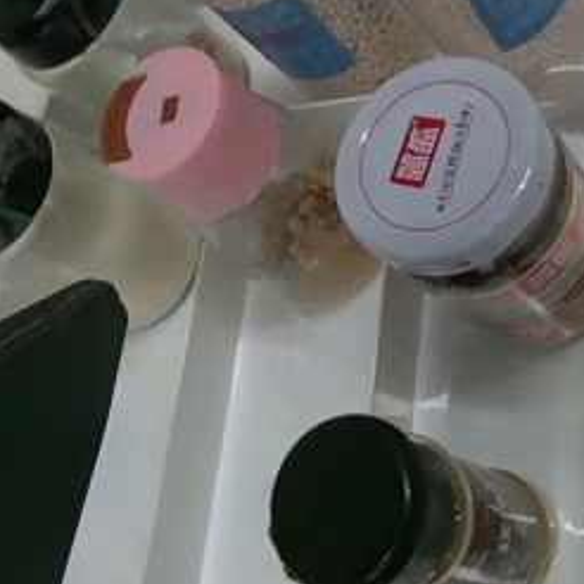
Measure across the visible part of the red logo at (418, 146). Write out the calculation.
Real size ≈ 2.0 cm
Edge pixels: (406, 186), (428, 118)
Size in pixels = √((428 − 406)² + (186 − 118)²) = 71 px
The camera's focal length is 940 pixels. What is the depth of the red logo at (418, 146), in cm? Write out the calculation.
Distance = focal length × real size / size in pixels = 940 × 2.0 / 71 = 26.5 cm
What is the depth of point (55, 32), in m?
0.35
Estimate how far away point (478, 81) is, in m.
0.26
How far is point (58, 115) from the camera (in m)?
0.42
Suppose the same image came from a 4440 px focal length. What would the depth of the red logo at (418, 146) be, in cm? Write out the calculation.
Distance = focal length × real size / size in pixels = 4440 × 2.0 / 71 = 125.1 cm
